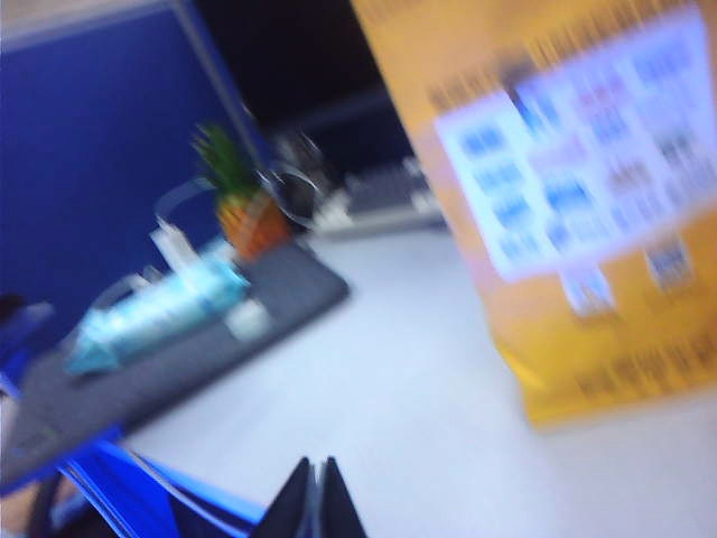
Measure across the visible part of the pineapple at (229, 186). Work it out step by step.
Actual span ≈ 21.5 cm
Endpoints: (197, 134), (268, 248)
Apparent span = √((268 - 197)² + (248 - 134)²) = 134 px
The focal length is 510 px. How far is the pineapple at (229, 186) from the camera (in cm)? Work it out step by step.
Depth = focal length · actual span / apparent span = 510 · 21.5 / 134 = 81.8 cm
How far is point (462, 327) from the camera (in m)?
0.455
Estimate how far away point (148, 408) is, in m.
0.529
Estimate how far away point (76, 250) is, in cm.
80.5
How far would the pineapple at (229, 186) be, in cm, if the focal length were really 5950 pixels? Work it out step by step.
Depth = focal length · actual span / apparent span = 5950 · 21.5 / 134 = 954.7 cm
